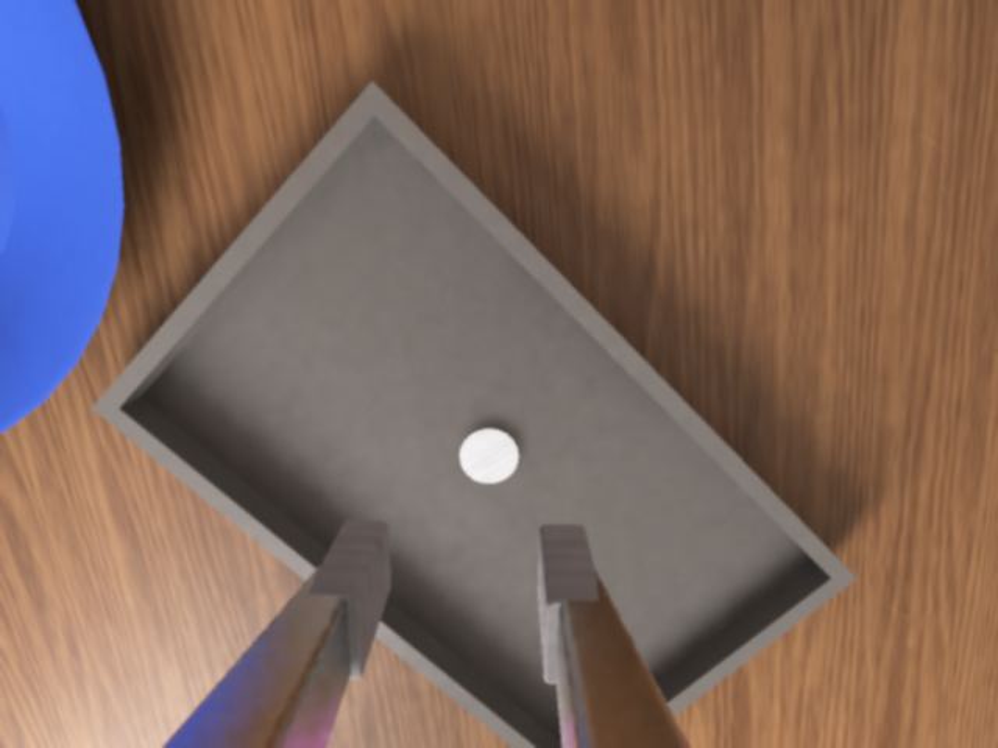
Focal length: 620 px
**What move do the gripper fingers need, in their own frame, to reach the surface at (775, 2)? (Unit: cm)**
Right by 10 centimetres, up by 15 centimetres and forward by 9 centimetres.

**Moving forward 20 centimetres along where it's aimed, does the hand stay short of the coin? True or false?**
False.

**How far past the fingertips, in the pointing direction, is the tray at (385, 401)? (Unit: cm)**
9 centimetres.

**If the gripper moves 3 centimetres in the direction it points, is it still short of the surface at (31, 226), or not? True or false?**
True.

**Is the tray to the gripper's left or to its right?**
Left.

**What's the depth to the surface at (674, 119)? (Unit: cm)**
21 centimetres.

